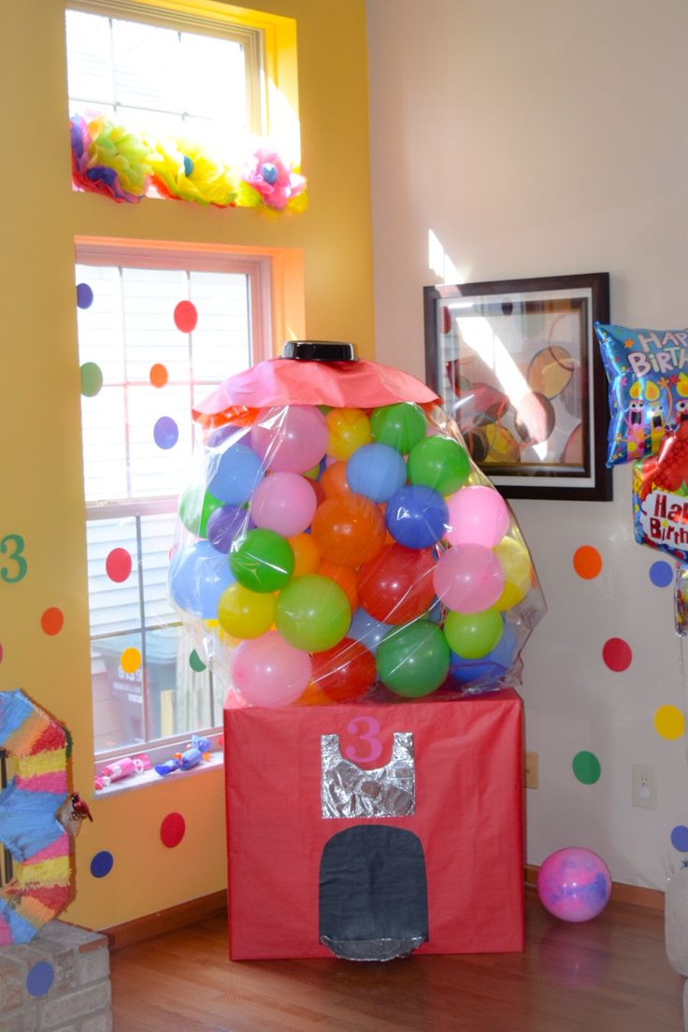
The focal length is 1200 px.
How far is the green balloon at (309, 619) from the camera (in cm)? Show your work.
Edges: (313, 574), (313, 654)
Actual size ≈ 17.9 cm
Size in pixels = 654 − 574 = 80 px
Depth = focal length × actual size / size in pixels = 1200 × 17.9 / 80 = 268.5 cm
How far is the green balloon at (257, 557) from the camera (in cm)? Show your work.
Edges: (228, 561), (294, 561)
Actual size ≈ 14.8 cm
Size in pixels = 294 − 228 = 66 px
Depth = focal length × actual size / size in pixels = 1200 × 14.8 / 66 = 269.1 cm
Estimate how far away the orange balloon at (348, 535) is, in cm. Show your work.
Edges: (348, 492), (348, 567)
Actual size ≈ 17.3 cm
Size in pixels = 567 − 492 = 75 px
Depth = focal length × actual size / size in pixels = 1200 × 17.3 / 75 = 276.8 cm
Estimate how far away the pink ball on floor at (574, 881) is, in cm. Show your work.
Edges: (574, 847), (574, 923)
Actual size ≈ 20.1 cm
Size in pixels = 923 − 847 = 76 px
Depth = focal length × actual size / size in pixels = 1200 × 20.1 / 76 = 317.4 cm
